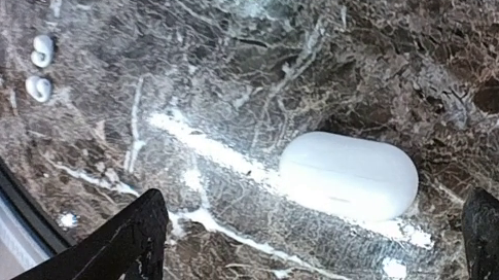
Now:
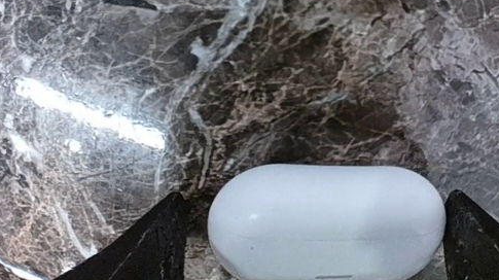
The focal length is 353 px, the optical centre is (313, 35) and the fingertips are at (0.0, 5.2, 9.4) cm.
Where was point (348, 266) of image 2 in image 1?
[347, 193]
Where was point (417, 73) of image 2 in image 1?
[404, 90]
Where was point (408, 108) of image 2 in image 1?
[398, 111]
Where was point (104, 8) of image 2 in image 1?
[239, 44]
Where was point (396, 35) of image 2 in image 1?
[391, 67]
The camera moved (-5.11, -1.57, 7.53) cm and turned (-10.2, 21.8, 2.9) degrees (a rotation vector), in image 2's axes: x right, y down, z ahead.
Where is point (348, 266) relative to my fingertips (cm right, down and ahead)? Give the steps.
Match in image 1: (347, 193)
Lens distortion: too large to triangulate
Depth ≈ 7.6 cm
Right of the camera ≈ 0.9 cm
Down from the camera ≈ 5.8 cm
From the fingertips = (right, down, depth) − fingertips = (0.9, 5.8, 7.6) − (0.0, 5.2, 9.4) = (0.9, 0.6, -1.8) cm
Between the fingers? yes
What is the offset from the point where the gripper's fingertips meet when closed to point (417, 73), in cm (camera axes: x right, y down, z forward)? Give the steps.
Match in image 1: (404, 90)
Lens distortion: small
Corrected for the turn = (404, 90) rotated by (10.2, -21.8, -2.9) degrees = (268, 24)
Disparity in x = 268 − 417 = -149 px
Pixels from centre = 268 − 313 = -45 px
Depth = (focal length × move right − pixels from centre × move ahead) / disparity = (353 × (-5.11) − (-45) × 7.53) / (-149) = (-1803.83 − (-338.85)) / (-149) = -1464.98 / (-149) = 9.8 cm
Right of the camera = (x − centre x) × depth / focal length = (417 − 313) × 9.8 / 353 = 2.9 cm
Down from the camera = (y − centre y) × depth / focal length = (73 − 35) × 9.8 / 353 = 1.1 cm
From the fingertips = (right, down, depth) − fingertips = (2.9, 1.1, 9.8) − (0.0, 5.2, 9.4) = (2.9, -4.1, 0.4) cm
Between the fingers? no
